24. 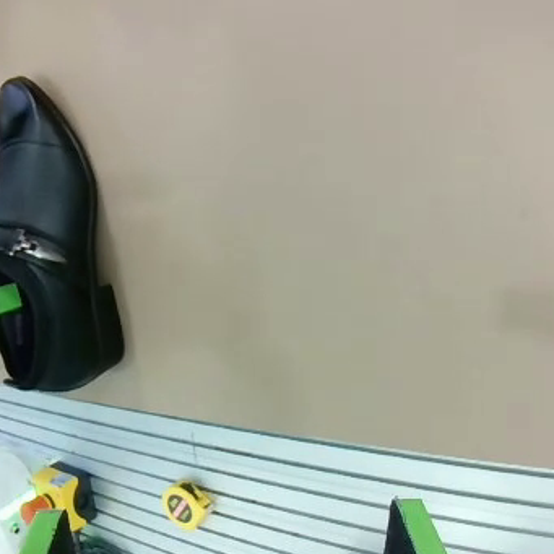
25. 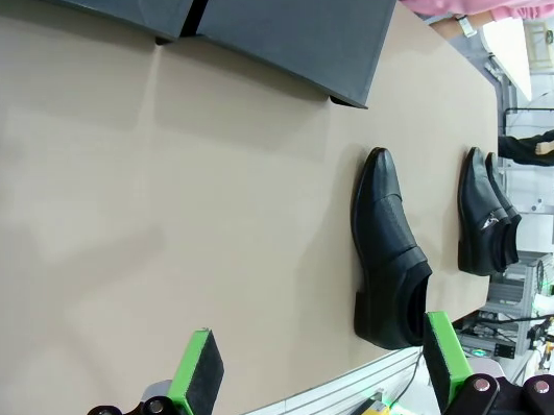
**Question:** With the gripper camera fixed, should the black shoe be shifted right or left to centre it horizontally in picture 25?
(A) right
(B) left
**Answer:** B

